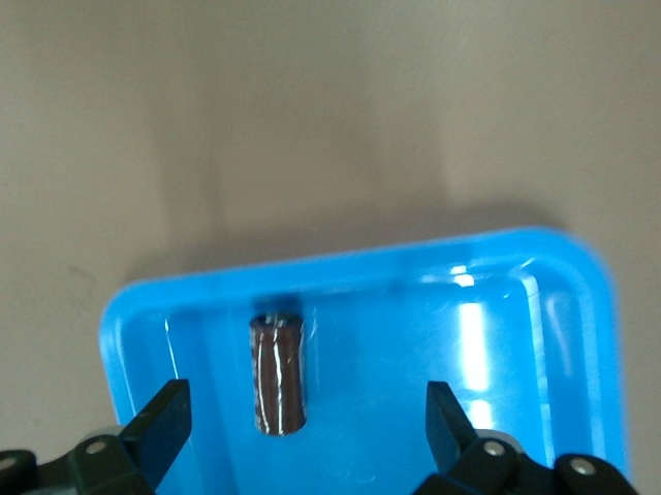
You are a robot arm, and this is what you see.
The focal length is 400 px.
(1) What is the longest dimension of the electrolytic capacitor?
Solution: 0.064 metres
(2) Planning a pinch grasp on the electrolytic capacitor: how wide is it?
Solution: 0.024 metres
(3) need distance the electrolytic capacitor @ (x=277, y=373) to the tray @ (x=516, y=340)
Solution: 0.127 metres
